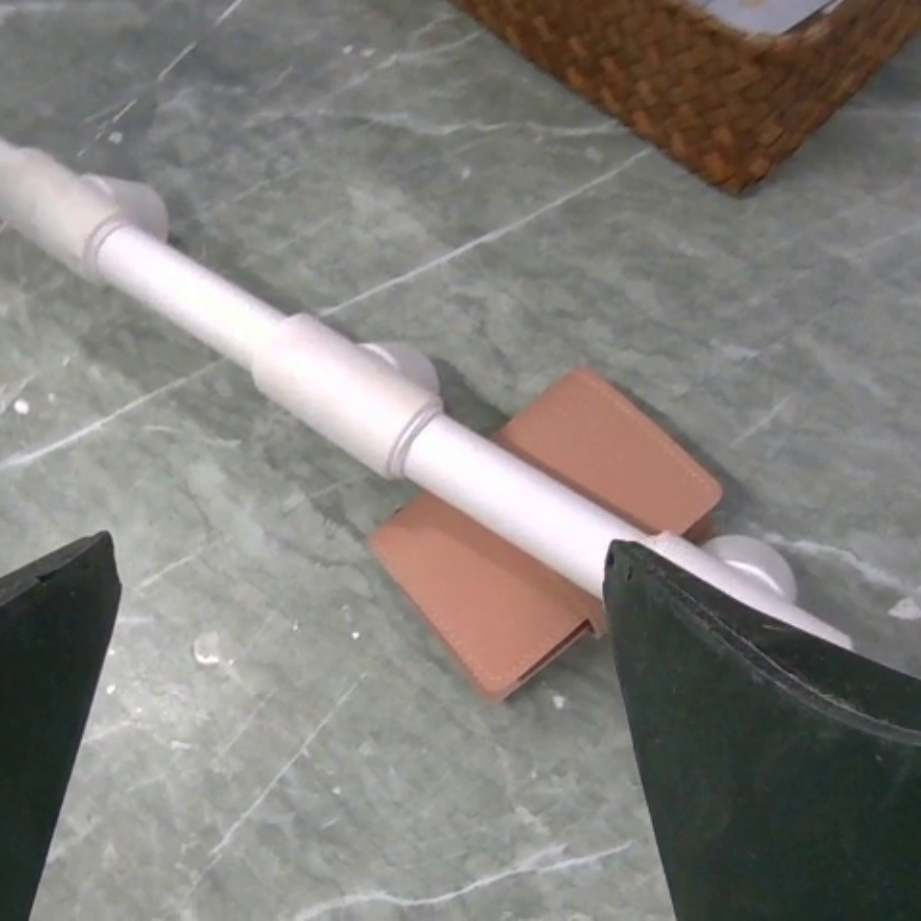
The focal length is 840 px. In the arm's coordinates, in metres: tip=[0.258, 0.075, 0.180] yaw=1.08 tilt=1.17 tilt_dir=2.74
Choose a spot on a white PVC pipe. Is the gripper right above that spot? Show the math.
White PVC pipe: pixel (346, 384)
Spot straight below the gripper: (456, 630)
Offset right in the picture: about -0.032 m
Offset up in the picture: about 0.079 m
Picture right, in the arm's axes = (cos(yaw), sin(yaw)) = (cos(1.08), sin(1.08)) = (0.471, 0.882)
Picture up, in the arm's axes = (-sin(yaw), cos(yaw)) = (-0.882, 0.471)
Move = offset right * picture right + offset up * picture up = -0.032 * (0.471, 0.882) + 0.079 * (-0.882, 0.471) = (-0.085, 0.009) m
Goal = tip + move = (0.258, 0.075) + (-0.085, 0.009) = (0.173, 0.084) m
Length of the move = sqrt((-0.085)^2 + 0.009^2) = 0.085 m
Lined up (within 0.02 m)? 0.085 >= 0.02, so no
